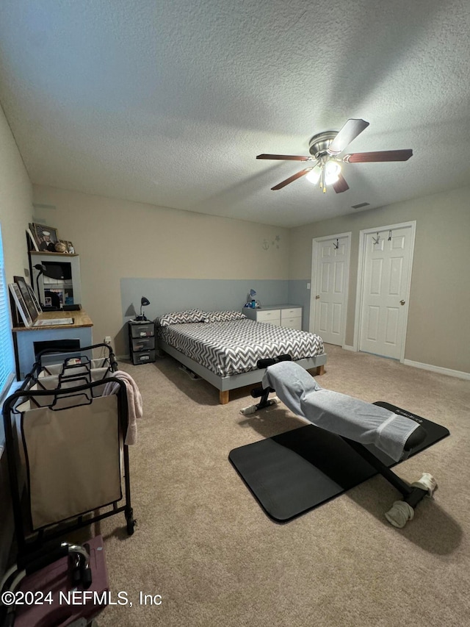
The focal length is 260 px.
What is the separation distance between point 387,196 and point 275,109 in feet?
8.69

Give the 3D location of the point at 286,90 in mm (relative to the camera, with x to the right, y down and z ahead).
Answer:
(347, -1496, 1714)

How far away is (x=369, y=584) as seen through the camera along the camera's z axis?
107cm

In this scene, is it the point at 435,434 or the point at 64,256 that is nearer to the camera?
the point at 435,434

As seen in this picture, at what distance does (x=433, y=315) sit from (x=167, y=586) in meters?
4.23

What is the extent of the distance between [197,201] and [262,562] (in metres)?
4.09

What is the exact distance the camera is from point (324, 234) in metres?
5.12

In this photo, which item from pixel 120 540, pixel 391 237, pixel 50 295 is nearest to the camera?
pixel 120 540

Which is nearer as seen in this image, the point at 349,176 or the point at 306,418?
the point at 306,418

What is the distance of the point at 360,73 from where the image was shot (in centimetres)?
156

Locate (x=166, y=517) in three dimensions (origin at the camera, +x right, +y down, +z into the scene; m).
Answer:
(-0.37, 1.10, 1.39)

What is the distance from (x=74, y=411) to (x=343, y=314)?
4.72 metres

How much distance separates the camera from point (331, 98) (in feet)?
5.82

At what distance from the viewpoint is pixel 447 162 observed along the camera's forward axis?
2.66 meters

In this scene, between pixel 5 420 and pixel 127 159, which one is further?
pixel 127 159

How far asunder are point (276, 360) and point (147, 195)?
9.88 ft

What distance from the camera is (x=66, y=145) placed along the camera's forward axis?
7.88 feet

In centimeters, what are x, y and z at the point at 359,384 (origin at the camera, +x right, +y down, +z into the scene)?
(152, 86, 313)

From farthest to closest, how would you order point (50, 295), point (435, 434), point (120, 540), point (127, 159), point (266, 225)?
1. point (266, 225)
2. point (50, 295)
3. point (127, 159)
4. point (435, 434)
5. point (120, 540)

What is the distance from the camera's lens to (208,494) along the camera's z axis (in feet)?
5.02

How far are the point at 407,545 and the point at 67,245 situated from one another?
413 centimetres

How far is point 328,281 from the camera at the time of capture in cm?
516

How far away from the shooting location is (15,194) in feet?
7.52
